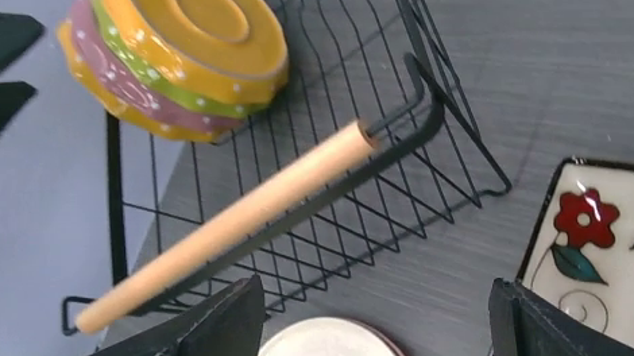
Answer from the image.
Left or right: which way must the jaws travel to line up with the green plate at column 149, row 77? Left
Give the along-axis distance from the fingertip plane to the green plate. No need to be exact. 329 mm
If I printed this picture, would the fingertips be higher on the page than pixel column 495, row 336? Yes
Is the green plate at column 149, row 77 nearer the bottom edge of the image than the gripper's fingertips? No
